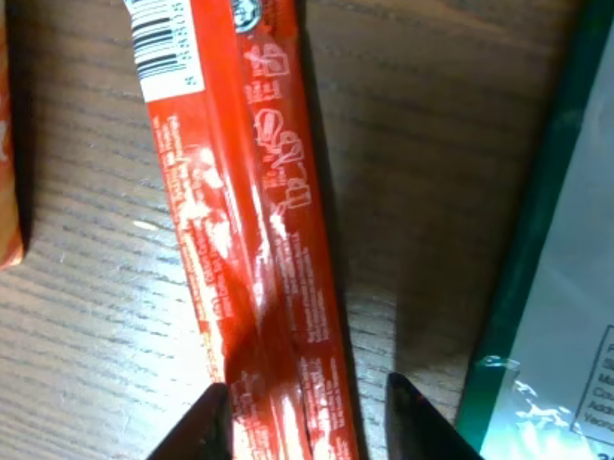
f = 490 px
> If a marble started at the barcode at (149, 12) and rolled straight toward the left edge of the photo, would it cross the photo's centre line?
No.
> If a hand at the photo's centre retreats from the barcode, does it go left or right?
Right.
